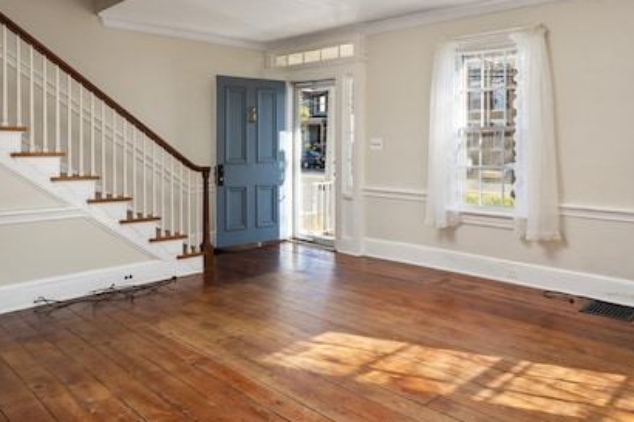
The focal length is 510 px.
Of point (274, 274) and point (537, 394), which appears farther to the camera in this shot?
point (274, 274)

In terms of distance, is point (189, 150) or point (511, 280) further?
point (189, 150)

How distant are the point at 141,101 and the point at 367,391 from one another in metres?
4.58

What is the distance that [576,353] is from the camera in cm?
325

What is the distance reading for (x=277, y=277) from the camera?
5368 mm

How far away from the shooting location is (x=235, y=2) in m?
4.98

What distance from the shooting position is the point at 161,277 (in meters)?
5.40

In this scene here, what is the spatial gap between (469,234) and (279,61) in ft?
11.8

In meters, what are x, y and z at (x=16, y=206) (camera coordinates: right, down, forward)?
(-2.41, -0.06, 4.51)

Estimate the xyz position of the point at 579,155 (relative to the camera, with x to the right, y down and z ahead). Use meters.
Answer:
(2.33, -0.49, 4.27)

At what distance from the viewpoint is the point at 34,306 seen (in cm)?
462

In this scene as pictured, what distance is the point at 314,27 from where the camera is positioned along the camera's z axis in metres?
5.96

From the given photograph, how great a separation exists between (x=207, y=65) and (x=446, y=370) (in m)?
5.03

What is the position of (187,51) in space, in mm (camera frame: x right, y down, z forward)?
(-1582, -1991, 6451)

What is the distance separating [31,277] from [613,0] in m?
5.38

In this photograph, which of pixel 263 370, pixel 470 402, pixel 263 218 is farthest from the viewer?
pixel 263 218

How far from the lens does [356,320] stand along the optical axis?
159 inches

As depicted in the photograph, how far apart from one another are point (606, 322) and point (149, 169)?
16.0 feet

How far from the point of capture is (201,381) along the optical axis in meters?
3.14

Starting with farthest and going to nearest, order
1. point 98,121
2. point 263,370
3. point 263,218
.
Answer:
point 263,218 → point 98,121 → point 263,370

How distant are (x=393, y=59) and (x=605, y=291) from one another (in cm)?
325

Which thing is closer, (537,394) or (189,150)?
(537,394)

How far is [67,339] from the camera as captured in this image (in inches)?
153
